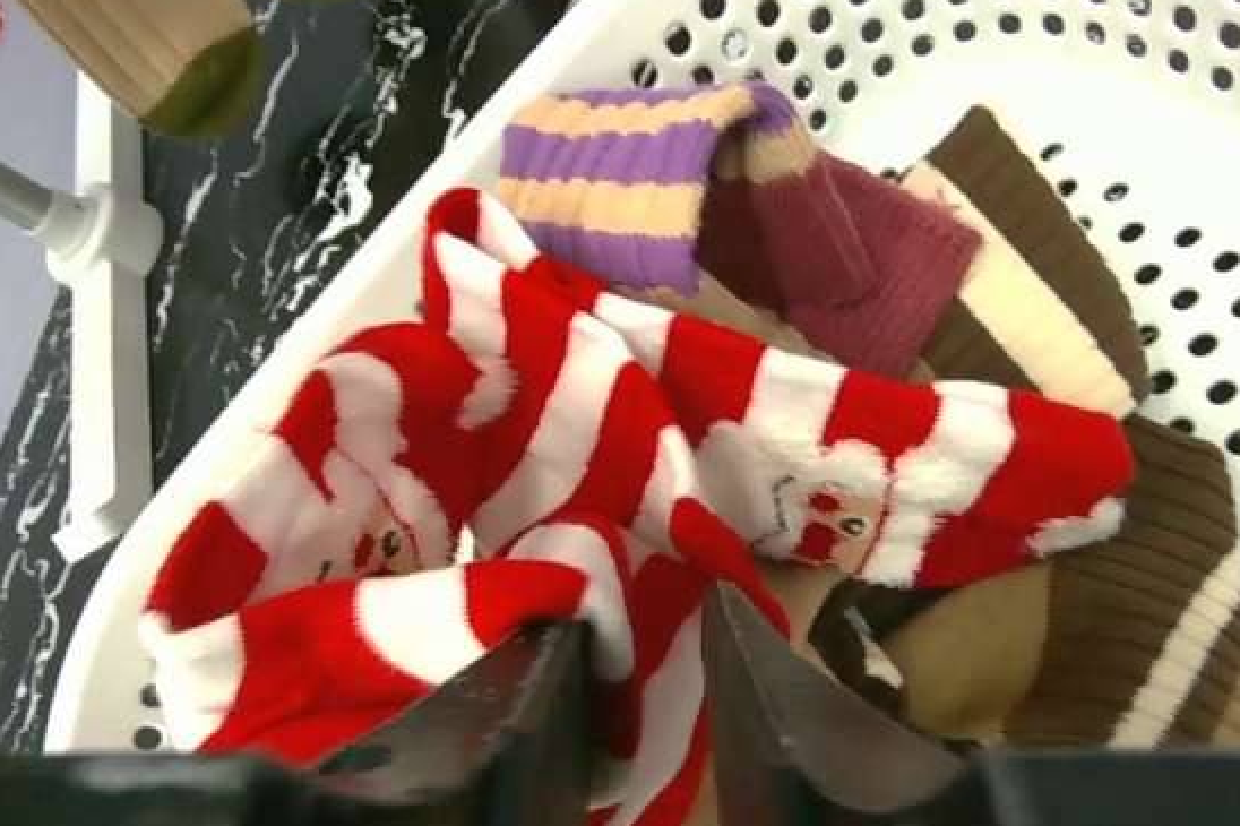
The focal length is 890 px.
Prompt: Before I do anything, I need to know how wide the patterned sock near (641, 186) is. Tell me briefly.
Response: About 4.1 centimeters.

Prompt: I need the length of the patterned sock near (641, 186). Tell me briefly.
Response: Best guess, 10.8 centimeters.

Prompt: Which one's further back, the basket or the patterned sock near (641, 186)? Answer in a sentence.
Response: The basket is further.

